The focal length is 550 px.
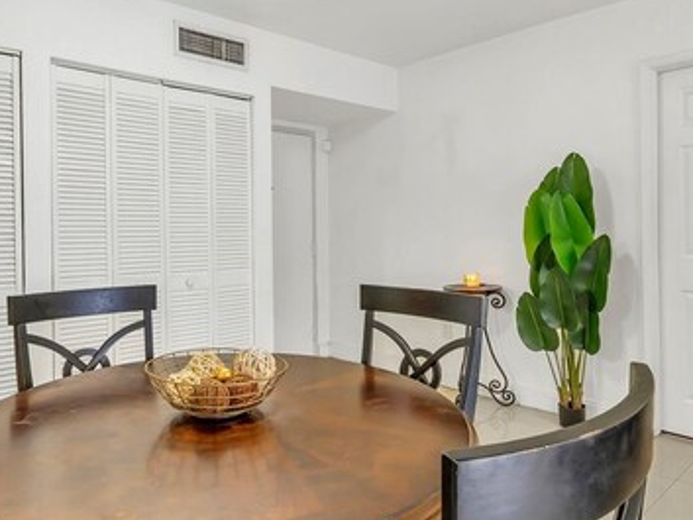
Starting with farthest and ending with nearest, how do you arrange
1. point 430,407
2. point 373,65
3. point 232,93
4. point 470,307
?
point 373,65
point 232,93
point 470,307
point 430,407

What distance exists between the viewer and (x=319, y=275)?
5.08 meters

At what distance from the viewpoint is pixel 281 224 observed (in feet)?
15.8

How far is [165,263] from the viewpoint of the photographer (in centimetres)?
312

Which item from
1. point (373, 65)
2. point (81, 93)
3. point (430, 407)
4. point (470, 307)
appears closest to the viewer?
point (430, 407)

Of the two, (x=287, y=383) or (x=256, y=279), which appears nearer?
(x=287, y=383)

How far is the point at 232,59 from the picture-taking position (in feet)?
10.9

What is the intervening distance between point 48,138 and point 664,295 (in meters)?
3.45

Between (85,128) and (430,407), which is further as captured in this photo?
(85,128)

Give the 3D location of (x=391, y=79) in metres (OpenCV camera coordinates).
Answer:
(0.35, -1.46, 4.38)

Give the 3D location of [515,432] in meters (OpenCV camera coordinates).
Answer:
(0.96, 0.98, 3.27)

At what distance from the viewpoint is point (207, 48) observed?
10.5 ft

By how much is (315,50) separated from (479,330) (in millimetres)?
2748

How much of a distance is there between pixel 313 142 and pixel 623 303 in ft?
9.35

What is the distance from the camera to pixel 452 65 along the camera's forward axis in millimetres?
4043

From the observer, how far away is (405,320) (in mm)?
4657

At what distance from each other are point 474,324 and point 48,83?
7.65 ft

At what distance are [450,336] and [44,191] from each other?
9.56 feet

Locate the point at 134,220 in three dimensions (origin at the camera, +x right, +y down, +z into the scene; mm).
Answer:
(-1176, -222, 2980)

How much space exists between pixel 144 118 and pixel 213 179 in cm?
54

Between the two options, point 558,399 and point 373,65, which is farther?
point 373,65

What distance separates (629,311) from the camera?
3.28 metres

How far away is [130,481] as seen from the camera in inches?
36.5
